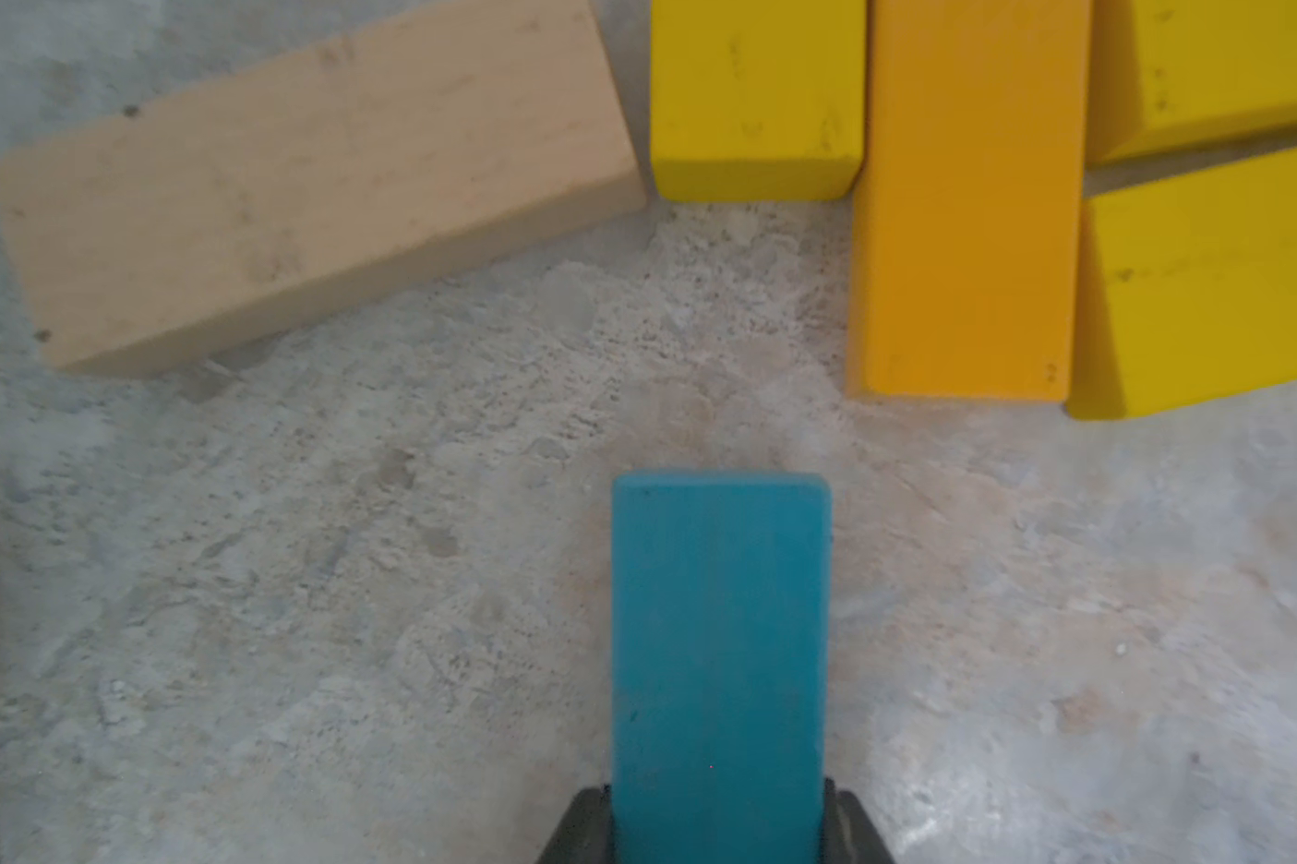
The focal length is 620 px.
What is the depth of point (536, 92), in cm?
7.8
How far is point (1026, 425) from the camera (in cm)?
9.3
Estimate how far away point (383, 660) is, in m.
0.096
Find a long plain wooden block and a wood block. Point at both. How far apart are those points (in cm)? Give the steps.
Long plain wooden block: pixel (429, 141), depth ≈ 8.0 cm
Wood block: pixel (965, 234), depth ≈ 8.1 cm
Gap in the image plane ≈ 7.0 cm
Depth gap = 8.1 - 8.0 = 0.1 cm
Straight-line distance = sqrt(gap in the image plane^2 + depth gap^2) = sqrt(7.0^2 + 0.1^2) = 7.0 cm
